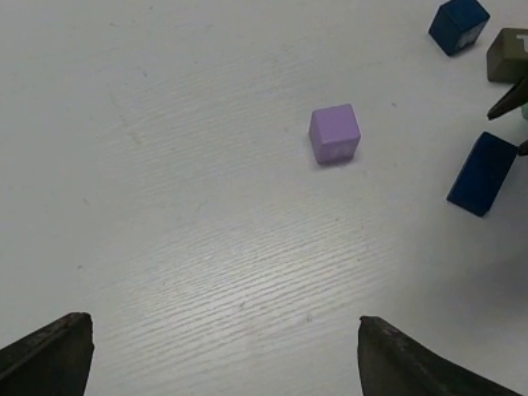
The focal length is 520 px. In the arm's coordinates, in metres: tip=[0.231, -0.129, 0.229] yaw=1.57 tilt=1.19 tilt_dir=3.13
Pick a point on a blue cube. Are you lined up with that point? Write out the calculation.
Blue cube: pixel (458, 21)
Going straight down, the gripper lands at: (229, 388)
Offset right in the image ≈ 0.176 m
Offset up in the image ≈ 0.277 m
Image right, in the arm's axes = (cos(yaw), sin(yaw)) = (cos(1.57), sin(1.57)) = (0.001, 1.000)
Image up, in the arm's axes = (-sin(yaw), cos(yaw)) = (-1.000, 0.001)
Move = offset right × image right + offset up × image up = 0.176 × (0.001, 1.000) + 0.277 × (-1.000, 0.001) = (-0.277, 0.176) m
Goal = tip + move = (0.231, -0.129) + (-0.277, 0.176) = (-0.046, 0.047) m
Distance to move = √((-0.277)² + 0.176²) = 0.328 m
Lined up (within 0.02 m)? 0.328 ≥ 0.02, so no
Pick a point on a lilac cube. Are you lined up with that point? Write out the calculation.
Lilac cube: pixel (333, 133)
Going straight down, the gripper lands at: (229, 388)
Offset right in the image ≈ 0.074 m
Offset up in the image ≈ 0.179 m
Image right, in the arm's axes = (cos(yaw), sin(yaw)) = (cos(1.57), sin(1.57)) = (0.001, 1.000)
Image up, in the arm's axes = (-sin(yaw), cos(yaw)) = (-1.000, 0.001)
Move = offset right × image right + offset up × image up = 0.074 × (0.001, 1.000) + 0.179 × (-1.000, 0.001) = (-0.179, 0.074) m
Goal = tip + move = (0.231, -0.129) + (-0.179, 0.074) = (0.052, -0.055) m
Distance to move = √((-0.179)² + 0.074²) = 0.194 m
Lined up (within 0.02 m)? 0.194 ≥ 0.02, so no
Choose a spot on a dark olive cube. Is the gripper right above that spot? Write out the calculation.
Dark olive cube: pixel (514, 53)
Going straight down, the gripper lands at: (229, 388)
Offset right in the image ≈ 0.215 m
Offset up in the image ≈ 0.247 m
Image right, in the arm's axes = (cos(yaw), sin(yaw)) = (cos(1.57), sin(1.57)) = (0.001, 1.000)
Image up, in the arm's axes = (-sin(yaw), cos(yaw)) = (-1.000, 0.001)
Move = offset right × image right + offset up × image up = 0.215 × (0.001, 1.000) + 0.247 × (-1.000, 0.001) = (-0.247, 0.215) m
Goal = tip + move = (0.231, -0.129) + (-0.247, 0.215) = (-0.016, 0.086) m
Distance to move = √((-0.247)² + 0.215²) = 0.327 m
Lined up (within 0.02 m)? 0.327 ≥ 0.02, so no
